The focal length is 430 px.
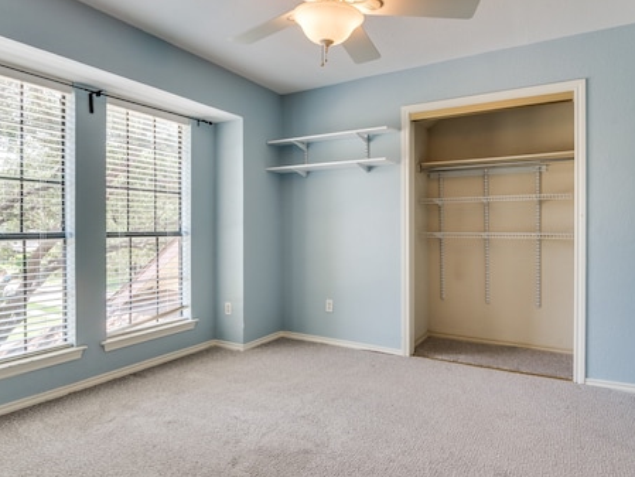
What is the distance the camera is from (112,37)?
113 inches

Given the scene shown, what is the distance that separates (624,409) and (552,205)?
1932 mm

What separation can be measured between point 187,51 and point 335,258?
7.28 ft

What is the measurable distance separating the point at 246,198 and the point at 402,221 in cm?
147

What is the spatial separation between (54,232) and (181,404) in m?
1.45

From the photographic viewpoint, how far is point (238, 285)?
4.04 metres

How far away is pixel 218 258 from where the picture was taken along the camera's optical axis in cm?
416

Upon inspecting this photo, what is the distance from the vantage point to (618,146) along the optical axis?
2.99 m

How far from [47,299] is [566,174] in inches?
171

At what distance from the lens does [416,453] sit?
2147 millimetres

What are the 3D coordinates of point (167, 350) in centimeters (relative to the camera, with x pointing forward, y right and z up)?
(367, -130, -97)

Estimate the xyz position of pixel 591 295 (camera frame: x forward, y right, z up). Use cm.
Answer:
(308, 198, -41)

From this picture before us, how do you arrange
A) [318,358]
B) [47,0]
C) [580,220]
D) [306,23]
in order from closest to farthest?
[306,23] → [47,0] → [580,220] → [318,358]

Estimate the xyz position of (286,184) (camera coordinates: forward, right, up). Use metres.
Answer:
(4.49, -0.33, 0.57)

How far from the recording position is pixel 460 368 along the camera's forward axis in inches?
136

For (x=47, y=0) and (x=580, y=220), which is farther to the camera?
(x=580, y=220)

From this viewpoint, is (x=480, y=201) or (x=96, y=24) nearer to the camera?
(x=96, y=24)

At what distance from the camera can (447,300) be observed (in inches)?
177

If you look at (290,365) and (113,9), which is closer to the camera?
(113,9)

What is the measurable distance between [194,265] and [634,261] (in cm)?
348

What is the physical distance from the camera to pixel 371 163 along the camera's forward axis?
3.77 m

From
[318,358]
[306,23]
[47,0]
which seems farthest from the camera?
[318,358]

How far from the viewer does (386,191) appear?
389 centimetres
